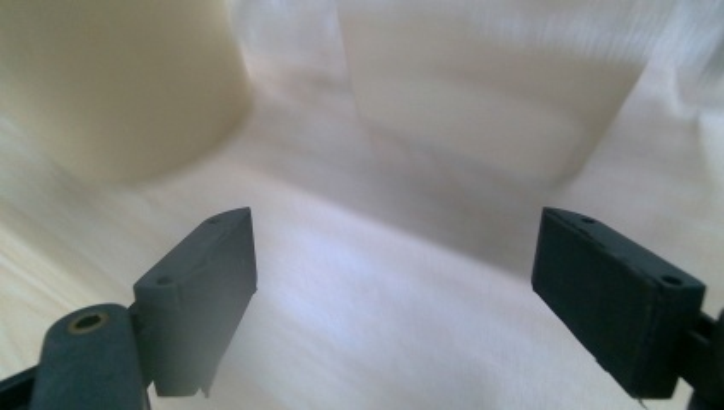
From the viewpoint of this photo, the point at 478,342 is 6 inches away.
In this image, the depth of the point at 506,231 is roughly 8 inches.
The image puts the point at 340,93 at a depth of 11 inches.
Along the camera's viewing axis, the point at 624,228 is 8 inches out.
